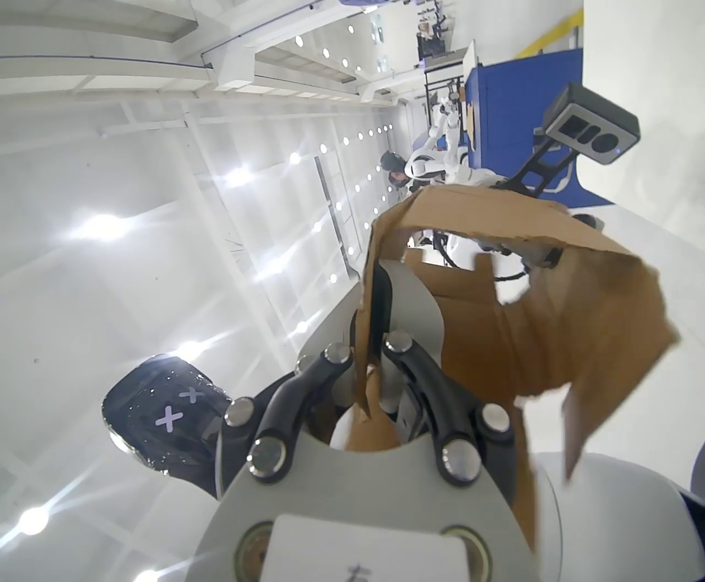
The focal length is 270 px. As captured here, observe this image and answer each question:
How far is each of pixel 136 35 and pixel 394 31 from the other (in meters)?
4.948

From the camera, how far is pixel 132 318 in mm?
2888

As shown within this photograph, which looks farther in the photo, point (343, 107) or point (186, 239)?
point (343, 107)

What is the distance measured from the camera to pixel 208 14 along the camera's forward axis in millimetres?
3427

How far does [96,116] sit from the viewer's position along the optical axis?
8.986ft

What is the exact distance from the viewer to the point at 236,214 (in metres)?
4.031

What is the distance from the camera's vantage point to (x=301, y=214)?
206.90 inches

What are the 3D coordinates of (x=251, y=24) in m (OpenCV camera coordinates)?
(-1.605, -3.540, 3.486)

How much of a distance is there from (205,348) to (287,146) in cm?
395.4

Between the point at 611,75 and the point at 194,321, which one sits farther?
the point at 194,321

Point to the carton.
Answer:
[552,310]

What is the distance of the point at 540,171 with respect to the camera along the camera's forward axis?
265 mm

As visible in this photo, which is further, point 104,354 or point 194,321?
point 194,321

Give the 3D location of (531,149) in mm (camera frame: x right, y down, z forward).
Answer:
(684, -518, 1079)

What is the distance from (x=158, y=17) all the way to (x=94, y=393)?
4583mm

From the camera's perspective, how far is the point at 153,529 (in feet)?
7.686

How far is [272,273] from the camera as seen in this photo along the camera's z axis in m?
4.503

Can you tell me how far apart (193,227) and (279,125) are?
277.0cm
